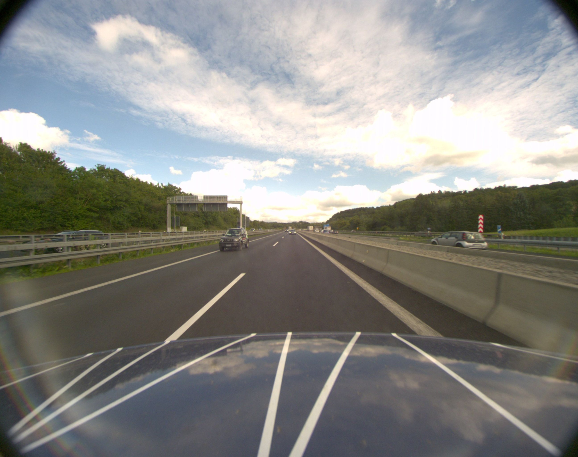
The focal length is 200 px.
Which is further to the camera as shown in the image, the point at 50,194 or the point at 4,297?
the point at 50,194

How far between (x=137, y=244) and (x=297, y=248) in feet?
36.6

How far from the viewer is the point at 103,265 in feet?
34.9

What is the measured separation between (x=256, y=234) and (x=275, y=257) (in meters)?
43.4

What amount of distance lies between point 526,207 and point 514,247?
311ft

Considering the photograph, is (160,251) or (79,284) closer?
(79,284)

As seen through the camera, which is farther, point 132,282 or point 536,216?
point 536,216

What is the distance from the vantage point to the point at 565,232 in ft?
106

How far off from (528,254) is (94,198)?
50.1m

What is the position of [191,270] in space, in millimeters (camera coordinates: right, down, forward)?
(-4201, 1684, 8650)

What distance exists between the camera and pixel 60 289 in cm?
613

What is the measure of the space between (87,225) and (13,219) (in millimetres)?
7609

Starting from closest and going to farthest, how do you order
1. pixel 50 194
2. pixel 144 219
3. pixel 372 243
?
1. pixel 372 243
2. pixel 50 194
3. pixel 144 219

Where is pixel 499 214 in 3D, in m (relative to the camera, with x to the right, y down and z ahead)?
(82.20, -6.55, 79.54)

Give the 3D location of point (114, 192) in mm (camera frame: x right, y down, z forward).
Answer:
(-30119, -6516, 34870)

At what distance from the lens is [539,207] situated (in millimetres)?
72764

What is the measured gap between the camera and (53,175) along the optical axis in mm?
26930

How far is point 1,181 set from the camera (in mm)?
22301

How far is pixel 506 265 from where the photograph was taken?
531cm

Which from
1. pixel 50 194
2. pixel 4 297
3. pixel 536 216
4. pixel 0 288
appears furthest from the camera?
pixel 536 216

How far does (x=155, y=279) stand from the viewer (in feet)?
23.8

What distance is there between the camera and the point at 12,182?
75.6 feet

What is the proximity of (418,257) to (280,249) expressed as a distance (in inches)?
435
